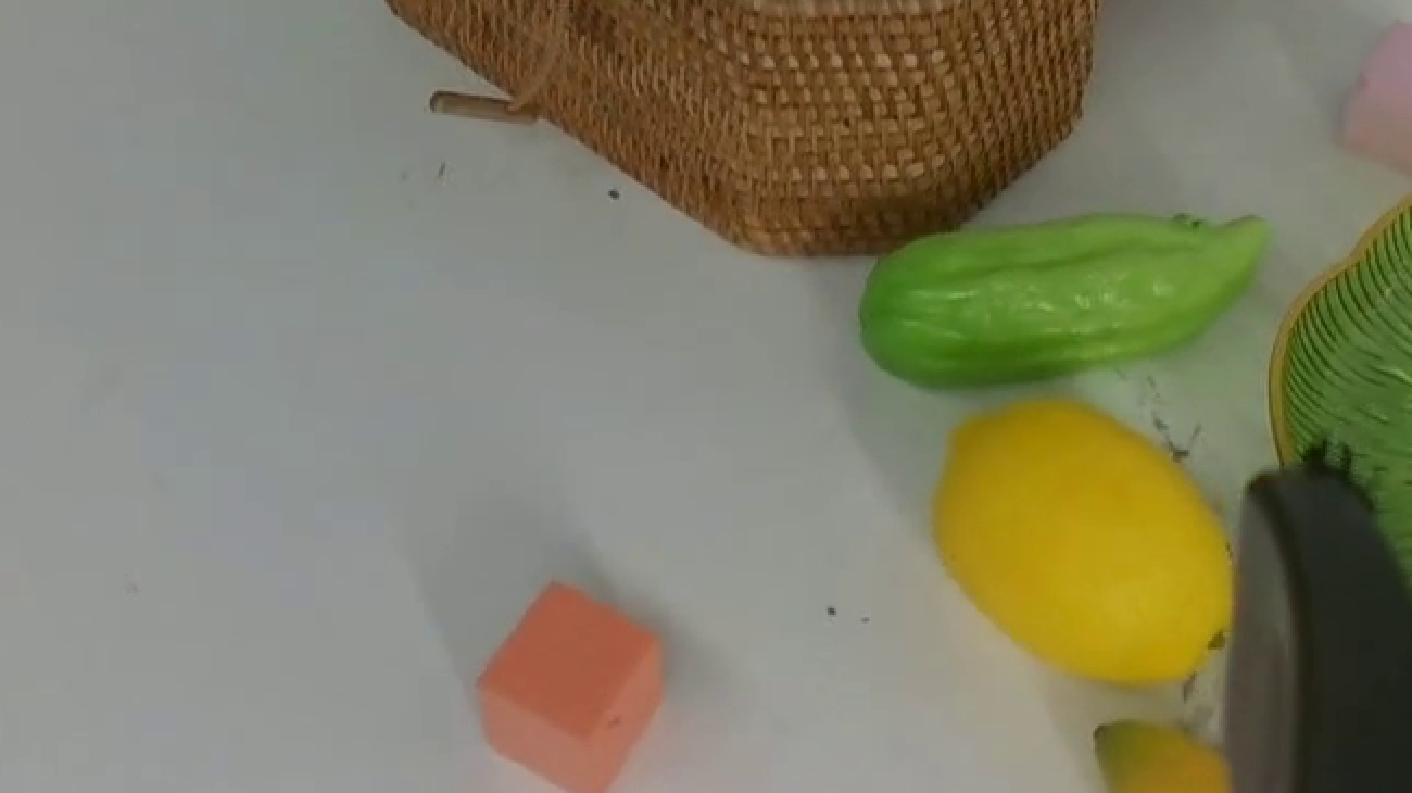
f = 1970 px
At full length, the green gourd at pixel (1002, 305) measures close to twelve centimetres.
